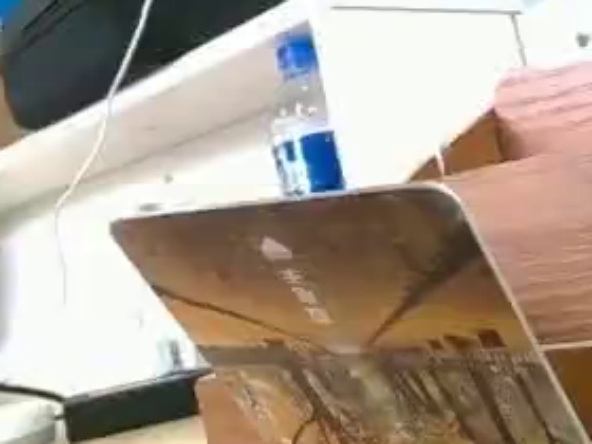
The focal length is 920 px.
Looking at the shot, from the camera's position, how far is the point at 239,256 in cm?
11.5

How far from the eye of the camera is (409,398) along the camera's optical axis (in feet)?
0.395

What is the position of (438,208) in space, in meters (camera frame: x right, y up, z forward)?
(0.014, 0.002, 0.093)

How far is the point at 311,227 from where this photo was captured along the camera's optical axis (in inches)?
4.09

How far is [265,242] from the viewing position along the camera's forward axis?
0.110m

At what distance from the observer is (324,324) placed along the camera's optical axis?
11.7 cm

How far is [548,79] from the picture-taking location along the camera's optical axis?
0.879ft

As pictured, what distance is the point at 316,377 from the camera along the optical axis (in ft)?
0.416

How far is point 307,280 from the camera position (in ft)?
0.366

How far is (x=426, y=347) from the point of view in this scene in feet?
0.363
